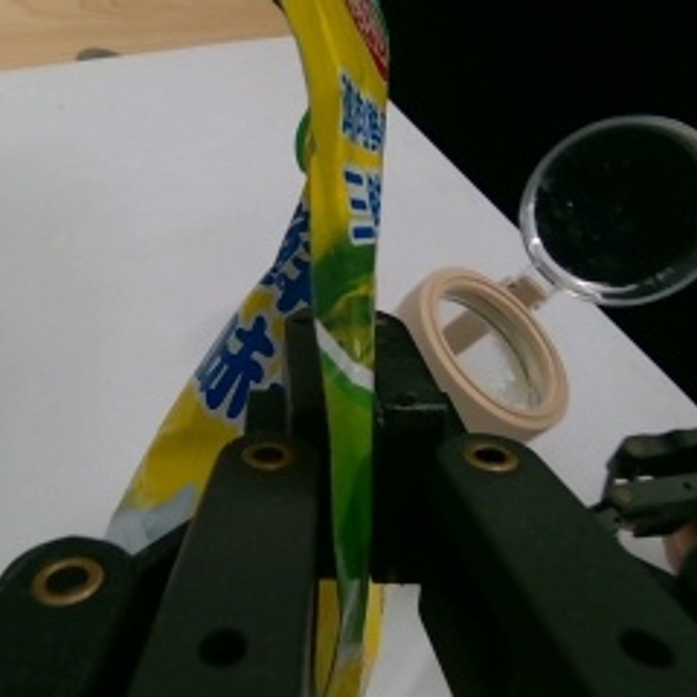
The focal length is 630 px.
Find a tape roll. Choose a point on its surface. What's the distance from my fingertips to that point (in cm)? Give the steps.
Where the fingertips would meet: pixel (333, 384), depth ≈ 11.2 cm
Tape roll: pixel (495, 312), depth ≈ 28.8 cm
Ahead = object depth − fingertip depth = 28.8 − 11.2 = 17.6 cm
Right of the fingertips ≈ 9.1 cm
Down from the fingertips ≈ -2.3 cm
Total distance = √(ahead² + right² + down²) = √(17.6² + 9.1² + (-2.3)²) = 19.9 cm
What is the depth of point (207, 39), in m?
0.507
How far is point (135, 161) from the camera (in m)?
0.356
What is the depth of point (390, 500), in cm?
8.2
